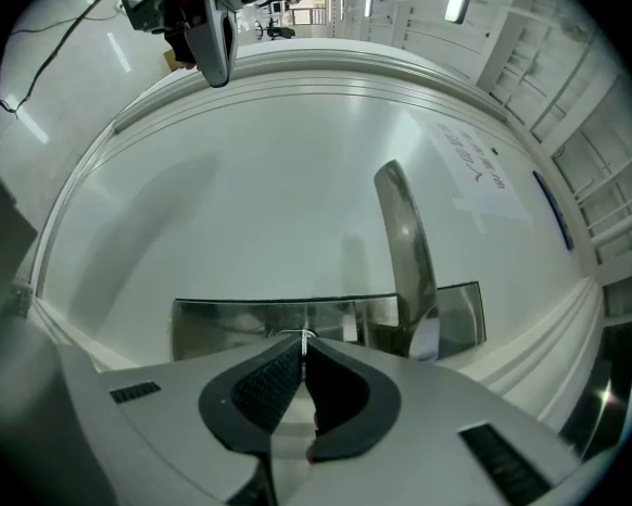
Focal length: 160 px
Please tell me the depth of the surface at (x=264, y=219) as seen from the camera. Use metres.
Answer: ~0.172 m.
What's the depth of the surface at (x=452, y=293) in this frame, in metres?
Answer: ~0.145 m.
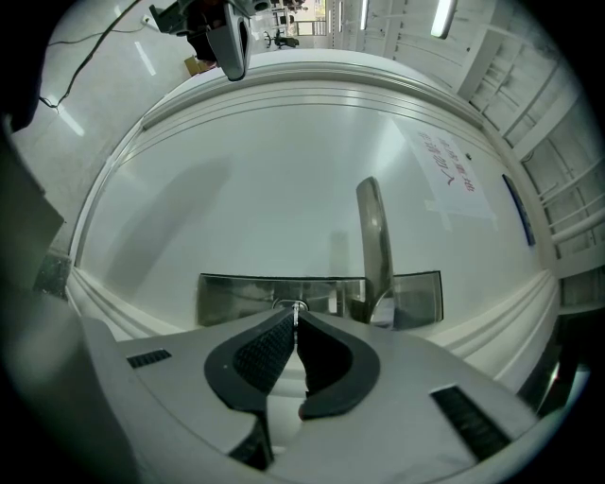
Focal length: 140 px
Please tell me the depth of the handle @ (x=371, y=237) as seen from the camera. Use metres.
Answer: ~0.115 m.
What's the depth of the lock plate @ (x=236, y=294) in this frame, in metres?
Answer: ~0.159 m.
